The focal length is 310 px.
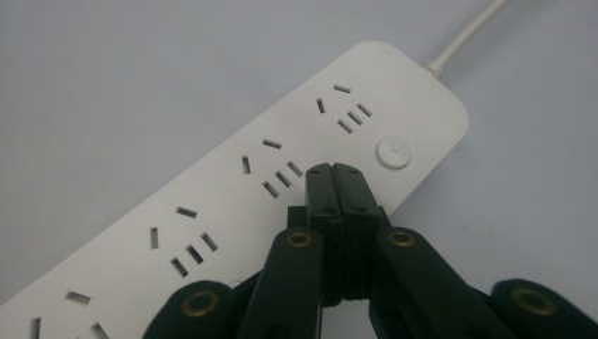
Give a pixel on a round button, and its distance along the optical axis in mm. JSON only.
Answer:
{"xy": [392, 153], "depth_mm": 126}

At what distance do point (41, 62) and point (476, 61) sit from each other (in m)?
0.254

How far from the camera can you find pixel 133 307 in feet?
0.328

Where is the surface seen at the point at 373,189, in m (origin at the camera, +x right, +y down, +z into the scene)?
(0.029, 0.008, 0.121)

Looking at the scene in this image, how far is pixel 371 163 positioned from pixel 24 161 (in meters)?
0.163

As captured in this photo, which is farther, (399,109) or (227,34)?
(227,34)

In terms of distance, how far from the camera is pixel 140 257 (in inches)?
4.16

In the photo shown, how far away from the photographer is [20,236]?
0.439 feet

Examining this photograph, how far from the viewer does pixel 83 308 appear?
99 mm

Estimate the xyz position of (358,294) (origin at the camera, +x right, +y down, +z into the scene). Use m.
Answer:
(0.015, 0.031, 0.077)

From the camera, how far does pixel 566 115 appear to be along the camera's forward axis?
0.182 meters

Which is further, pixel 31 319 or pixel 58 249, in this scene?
pixel 58 249

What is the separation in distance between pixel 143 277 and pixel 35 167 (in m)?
0.092

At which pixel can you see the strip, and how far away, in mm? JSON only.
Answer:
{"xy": [233, 197], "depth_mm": 116}

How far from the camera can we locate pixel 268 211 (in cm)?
11.5

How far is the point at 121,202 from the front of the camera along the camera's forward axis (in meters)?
0.143

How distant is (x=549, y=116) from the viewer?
181 mm

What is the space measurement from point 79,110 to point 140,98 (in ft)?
0.100

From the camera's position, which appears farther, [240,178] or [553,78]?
[553,78]
